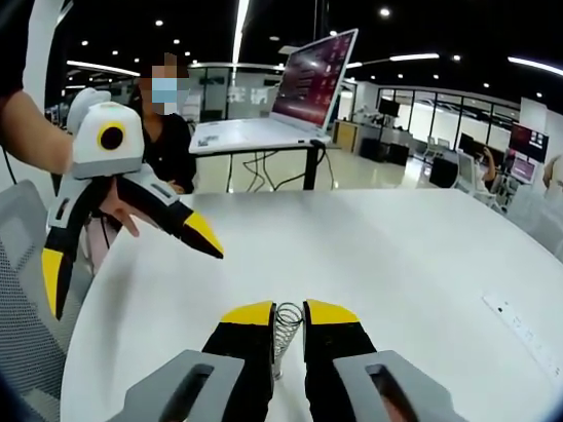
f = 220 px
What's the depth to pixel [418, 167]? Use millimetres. 4513 millimetres
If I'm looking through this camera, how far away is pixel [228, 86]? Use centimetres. 483.5 centimetres
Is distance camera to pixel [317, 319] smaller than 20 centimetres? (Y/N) Y
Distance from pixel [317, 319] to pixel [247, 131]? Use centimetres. 42.4 centimetres
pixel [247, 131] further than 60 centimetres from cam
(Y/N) N
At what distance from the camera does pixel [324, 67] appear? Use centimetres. 38.9 centimetres
